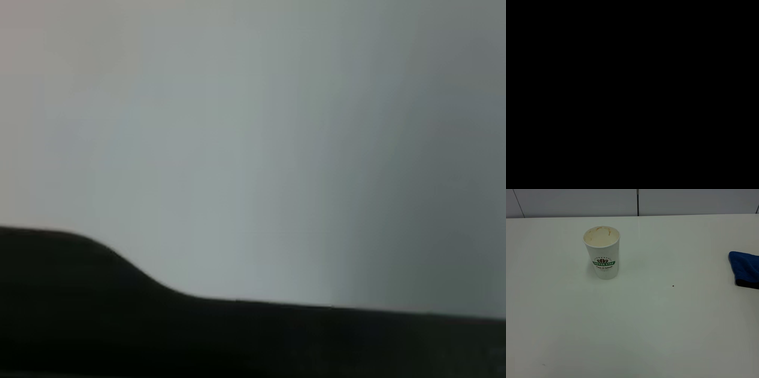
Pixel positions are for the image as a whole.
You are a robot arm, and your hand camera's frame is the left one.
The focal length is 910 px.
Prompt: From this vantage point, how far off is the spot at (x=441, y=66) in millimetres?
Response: 397

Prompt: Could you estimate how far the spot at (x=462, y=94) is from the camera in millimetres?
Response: 398

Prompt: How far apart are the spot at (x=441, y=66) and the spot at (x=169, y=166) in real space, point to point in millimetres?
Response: 127

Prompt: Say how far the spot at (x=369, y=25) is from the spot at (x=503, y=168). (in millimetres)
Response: 87

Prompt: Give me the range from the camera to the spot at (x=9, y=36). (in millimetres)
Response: 398

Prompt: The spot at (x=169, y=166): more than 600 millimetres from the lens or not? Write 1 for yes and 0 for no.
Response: 0

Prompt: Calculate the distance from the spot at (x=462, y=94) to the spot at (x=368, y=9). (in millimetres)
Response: 55

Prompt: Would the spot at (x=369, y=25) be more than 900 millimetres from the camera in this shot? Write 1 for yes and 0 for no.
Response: 0

